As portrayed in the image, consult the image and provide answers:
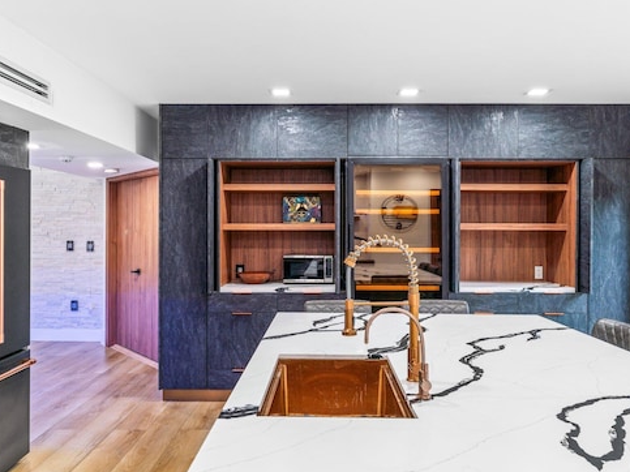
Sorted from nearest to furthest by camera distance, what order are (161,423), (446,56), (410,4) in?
(410,4)
(446,56)
(161,423)

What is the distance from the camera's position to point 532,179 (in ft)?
14.1

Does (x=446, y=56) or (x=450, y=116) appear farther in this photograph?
(x=450, y=116)

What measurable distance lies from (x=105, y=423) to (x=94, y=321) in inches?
108

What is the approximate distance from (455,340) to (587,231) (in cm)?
242

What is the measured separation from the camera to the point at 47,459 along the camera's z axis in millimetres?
2909

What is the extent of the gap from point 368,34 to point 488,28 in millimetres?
599

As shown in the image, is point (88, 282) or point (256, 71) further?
point (88, 282)

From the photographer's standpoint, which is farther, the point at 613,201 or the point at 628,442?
the point at 613,201

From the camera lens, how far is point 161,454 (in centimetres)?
301

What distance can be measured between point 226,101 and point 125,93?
74 cm

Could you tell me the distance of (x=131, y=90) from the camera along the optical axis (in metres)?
3.62

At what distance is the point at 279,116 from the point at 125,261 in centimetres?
286

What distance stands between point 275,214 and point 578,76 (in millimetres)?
2507

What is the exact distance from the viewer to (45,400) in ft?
12.9

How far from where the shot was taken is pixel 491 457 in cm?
100

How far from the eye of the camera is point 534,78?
327 centimetres

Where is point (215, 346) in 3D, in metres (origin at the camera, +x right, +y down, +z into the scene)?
(-0.79, 0.88, 3.95)

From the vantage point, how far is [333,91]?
3580 mm

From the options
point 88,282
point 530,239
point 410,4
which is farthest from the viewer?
point 88,282

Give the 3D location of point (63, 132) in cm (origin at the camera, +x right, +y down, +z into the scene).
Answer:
(-162, -67, 317)

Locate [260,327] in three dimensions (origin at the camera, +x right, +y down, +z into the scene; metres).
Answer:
(-0.43, 0.72, 3.90)

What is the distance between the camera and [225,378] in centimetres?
396
